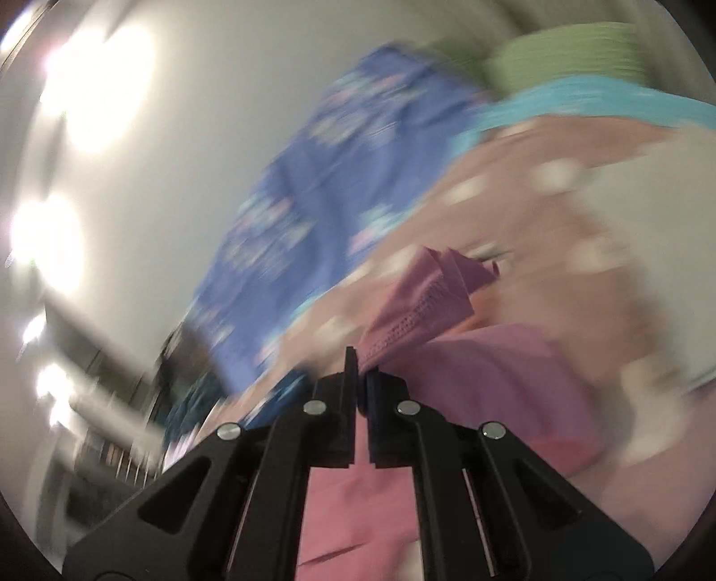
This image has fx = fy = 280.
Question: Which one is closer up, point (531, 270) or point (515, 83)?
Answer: Point (531, 270).

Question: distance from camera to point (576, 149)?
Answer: ~29.3 centimetres.

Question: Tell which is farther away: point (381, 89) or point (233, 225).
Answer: Point (233, 225).

